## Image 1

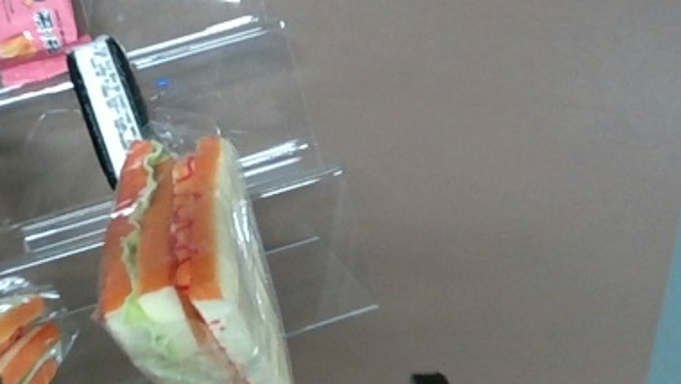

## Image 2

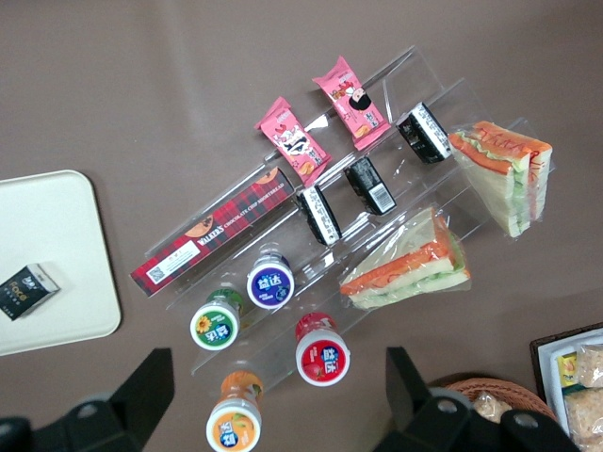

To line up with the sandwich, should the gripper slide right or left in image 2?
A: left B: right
B
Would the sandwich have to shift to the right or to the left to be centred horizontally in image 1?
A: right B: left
A
